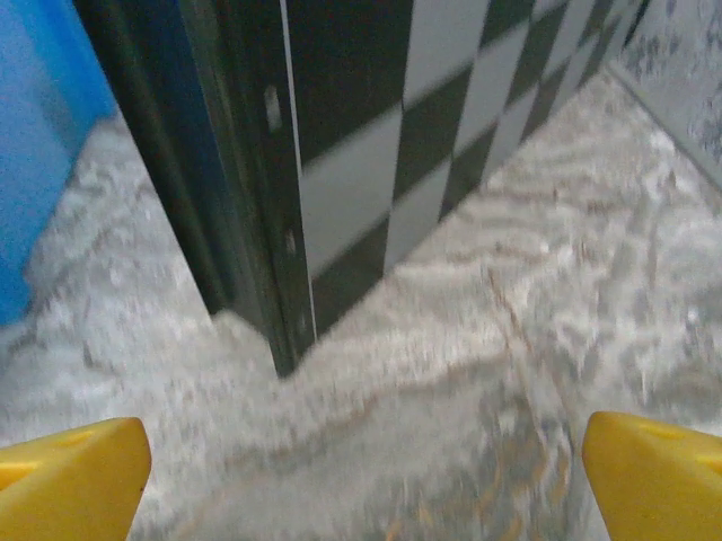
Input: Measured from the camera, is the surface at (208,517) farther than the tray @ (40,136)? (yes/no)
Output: No.
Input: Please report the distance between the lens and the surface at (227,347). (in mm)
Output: ~164 millimeters.
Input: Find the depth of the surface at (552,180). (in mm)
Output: ~231 millimeters.
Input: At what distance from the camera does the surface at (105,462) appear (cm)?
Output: ~8.0 centimeters.
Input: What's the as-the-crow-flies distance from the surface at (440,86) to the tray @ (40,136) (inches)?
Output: ~6.9 inches.
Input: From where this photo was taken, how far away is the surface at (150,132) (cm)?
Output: ~10.6 centimeters.
